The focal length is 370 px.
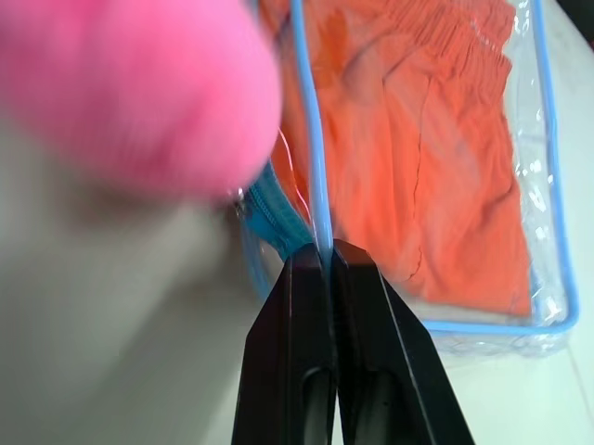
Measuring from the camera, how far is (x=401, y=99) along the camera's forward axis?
0.484ft

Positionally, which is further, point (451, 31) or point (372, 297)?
point (451, 31)

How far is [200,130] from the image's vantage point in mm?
64

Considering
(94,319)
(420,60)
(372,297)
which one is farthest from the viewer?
(420,60)

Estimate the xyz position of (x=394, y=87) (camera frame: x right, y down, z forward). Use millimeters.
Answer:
(41, -54, 147)

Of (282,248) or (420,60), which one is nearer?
(282,248)

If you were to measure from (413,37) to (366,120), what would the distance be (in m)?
0.064

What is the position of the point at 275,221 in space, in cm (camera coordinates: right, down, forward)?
(-0.5, 0.0, 9.9)

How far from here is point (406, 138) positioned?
143 mm

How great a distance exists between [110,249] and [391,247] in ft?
0.286

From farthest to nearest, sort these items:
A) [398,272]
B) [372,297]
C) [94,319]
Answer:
1. [398,272]
2. [94,319]
3. [372,297]

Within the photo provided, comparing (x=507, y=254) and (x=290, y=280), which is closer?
(x=290, y=280)

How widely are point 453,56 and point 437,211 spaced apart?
0.284 ft

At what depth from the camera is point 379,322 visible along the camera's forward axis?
0.065 m

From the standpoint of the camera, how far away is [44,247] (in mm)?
92

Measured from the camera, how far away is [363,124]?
129 millimetres

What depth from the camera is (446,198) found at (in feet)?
0.497

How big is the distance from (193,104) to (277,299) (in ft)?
0.127

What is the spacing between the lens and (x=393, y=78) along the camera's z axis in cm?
14.9

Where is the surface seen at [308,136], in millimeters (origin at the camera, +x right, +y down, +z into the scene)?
(5, -25, 109)

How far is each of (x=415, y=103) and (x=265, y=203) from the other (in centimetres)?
9.1

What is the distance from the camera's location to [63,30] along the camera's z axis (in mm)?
62

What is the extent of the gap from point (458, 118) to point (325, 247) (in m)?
0.119
